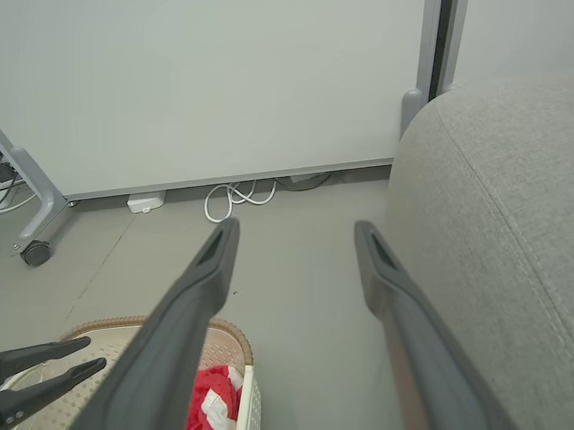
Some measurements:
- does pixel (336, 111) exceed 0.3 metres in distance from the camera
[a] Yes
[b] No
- [a] Yes
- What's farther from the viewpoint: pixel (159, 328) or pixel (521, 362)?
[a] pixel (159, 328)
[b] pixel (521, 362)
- [b] pixel (521, 362)
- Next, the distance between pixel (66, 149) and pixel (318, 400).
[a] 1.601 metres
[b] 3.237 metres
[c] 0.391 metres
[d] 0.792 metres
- [d] 0.792 metres
